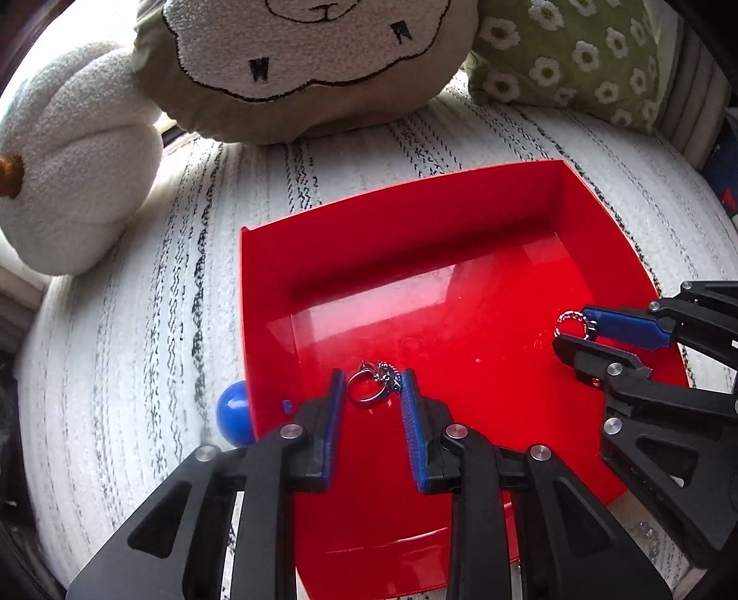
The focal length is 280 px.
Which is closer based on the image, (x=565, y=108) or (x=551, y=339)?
(x=551, y=339)

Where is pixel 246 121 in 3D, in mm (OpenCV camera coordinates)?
(-113, -172, 204)

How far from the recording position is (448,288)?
16.3cm

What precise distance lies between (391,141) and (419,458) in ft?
0.830

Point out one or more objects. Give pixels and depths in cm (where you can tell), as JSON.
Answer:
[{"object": "red tray", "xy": [485, 216], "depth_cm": 16.1}, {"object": "white pumpkin cushion", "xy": [69, 162]}, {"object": "blue ball", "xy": [235, 418], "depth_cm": 10.4}, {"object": "green daisy cushion", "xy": [577, 55]}, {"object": "face cushion", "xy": [300, 69], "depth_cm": 16.3}]

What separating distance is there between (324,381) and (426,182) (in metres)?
0.119

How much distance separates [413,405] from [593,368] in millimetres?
82

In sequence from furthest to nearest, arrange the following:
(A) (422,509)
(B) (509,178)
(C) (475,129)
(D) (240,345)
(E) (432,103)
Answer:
1. (E) (432,103)
2. (C) (475,129)
3. (D) (240,345)
4. (B) (509,178)
5. (A) (422,509)

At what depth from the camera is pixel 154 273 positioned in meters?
0.210

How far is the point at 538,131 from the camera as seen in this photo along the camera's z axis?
22.5 centimetres

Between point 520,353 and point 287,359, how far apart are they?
127 millimetres

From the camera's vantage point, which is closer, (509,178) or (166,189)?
(509,178)

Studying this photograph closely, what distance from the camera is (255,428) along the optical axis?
0.086 metres

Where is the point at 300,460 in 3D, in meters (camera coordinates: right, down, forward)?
(-0.019, 0.043, 0.069)

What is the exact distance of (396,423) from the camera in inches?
5.38

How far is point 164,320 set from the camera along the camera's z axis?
186mm

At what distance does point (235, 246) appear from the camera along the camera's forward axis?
20.3 cm

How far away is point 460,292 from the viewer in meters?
0.161
